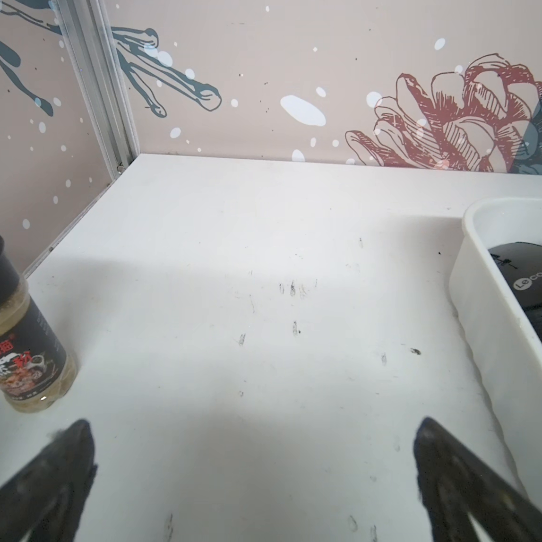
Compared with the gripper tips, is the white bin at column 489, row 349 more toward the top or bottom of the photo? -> Top.
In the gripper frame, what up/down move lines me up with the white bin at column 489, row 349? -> 4.2 centimetres down.
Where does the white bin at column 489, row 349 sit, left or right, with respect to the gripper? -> Right.
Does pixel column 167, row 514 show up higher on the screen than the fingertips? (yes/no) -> No.
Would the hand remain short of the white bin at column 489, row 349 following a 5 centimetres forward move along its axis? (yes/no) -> Yes.
